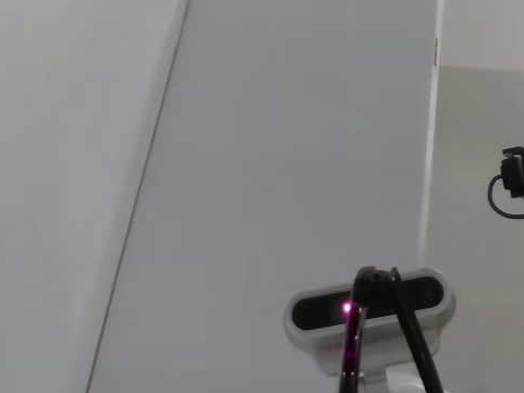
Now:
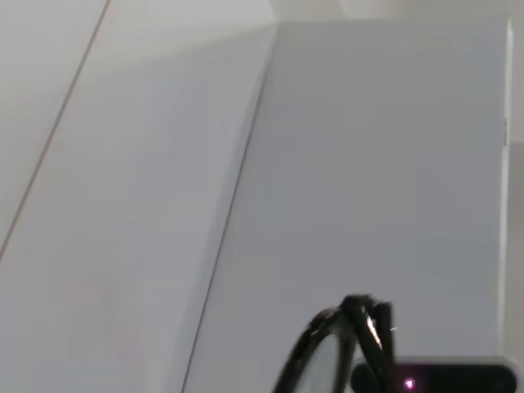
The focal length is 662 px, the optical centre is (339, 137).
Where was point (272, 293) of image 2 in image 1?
[198, 210]
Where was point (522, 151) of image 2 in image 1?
[452, 76]
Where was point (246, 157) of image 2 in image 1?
[171, 73]
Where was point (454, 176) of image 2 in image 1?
[383, 97]
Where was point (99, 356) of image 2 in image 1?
[13, 272]
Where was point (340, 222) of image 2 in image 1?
[268, 141]
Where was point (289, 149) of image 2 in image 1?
[216, 66]
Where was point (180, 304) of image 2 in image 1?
[101, 221]
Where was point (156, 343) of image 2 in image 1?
[75, 259]
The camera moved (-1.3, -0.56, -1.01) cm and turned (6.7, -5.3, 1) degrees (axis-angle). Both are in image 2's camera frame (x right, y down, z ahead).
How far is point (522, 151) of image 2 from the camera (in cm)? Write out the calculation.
Same point in image 1: (452, 76)
Lens distortion: small
With the camera's turn undone = (452, 76) rotated by (-6.7, 5.3, -1) degrees = (515, 151)
Disparity in x = 515 - 522 = -7 px, too small to triangulate
Estimated depth ≈ 191.6 cm
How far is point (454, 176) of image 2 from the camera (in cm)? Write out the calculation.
Same point in image 1: (383, 97)
Lens distortion: small
With the camera's turn undone = (383, 97) rotated by (-6.7, 5.3, -1) degrees = (445, 173)
Disparity in x = 445 - 454 = -9 px, too small to triangulate
Estimated depth ≈ 83.3 cm
